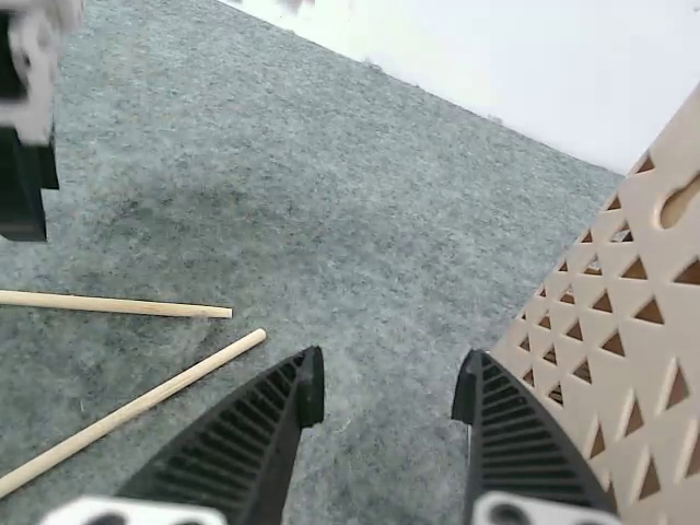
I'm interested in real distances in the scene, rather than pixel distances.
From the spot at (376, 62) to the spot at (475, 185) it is 119mm.
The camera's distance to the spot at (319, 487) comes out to 175mm.
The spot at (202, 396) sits 186mm from the camera.
